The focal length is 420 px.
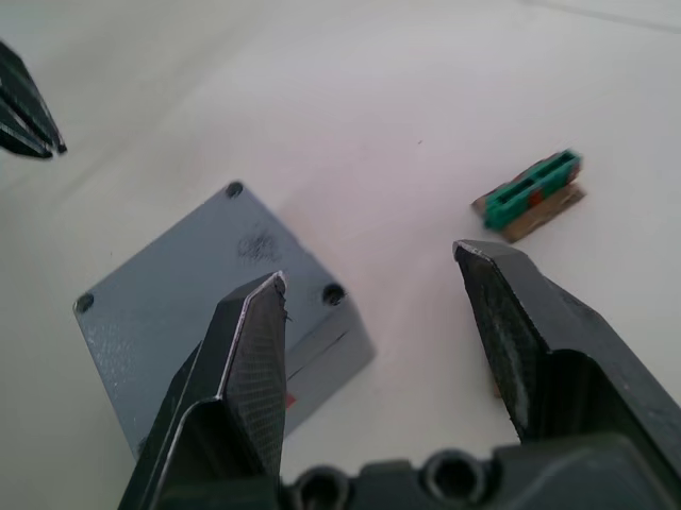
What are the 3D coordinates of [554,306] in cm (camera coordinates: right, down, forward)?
(3.5, 0.9, 6.6)

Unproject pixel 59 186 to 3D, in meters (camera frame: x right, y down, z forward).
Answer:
(-0.181, -0.043, 0.263)

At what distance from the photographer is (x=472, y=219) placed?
18.8 centimetres

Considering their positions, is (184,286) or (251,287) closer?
(251,287)

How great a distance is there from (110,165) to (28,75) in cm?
13.6

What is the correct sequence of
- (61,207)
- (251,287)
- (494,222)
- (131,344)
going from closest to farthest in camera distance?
(251,287) → (131,344) → (494,222) → (61,207)

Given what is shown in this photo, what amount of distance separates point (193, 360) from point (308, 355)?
0.063m

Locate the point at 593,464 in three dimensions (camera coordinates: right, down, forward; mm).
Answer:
(32, 27, 52)

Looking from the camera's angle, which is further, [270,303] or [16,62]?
[16,62]

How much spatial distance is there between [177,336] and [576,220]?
0.546ft

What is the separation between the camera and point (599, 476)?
0.166ft

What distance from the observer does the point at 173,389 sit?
0.214ft

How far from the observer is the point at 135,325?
13.3 centimetres

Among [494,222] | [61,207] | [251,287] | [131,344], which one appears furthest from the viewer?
[61,207]

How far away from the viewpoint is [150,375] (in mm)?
124

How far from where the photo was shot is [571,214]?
18.1cm

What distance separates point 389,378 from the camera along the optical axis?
0.531ft

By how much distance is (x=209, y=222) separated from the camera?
0.500 ft

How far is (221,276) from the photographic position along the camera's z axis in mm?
138

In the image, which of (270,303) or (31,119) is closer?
(270,303)

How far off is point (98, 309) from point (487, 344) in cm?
12.4

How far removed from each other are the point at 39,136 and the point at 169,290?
0.072m

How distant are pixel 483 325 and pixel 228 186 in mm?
111
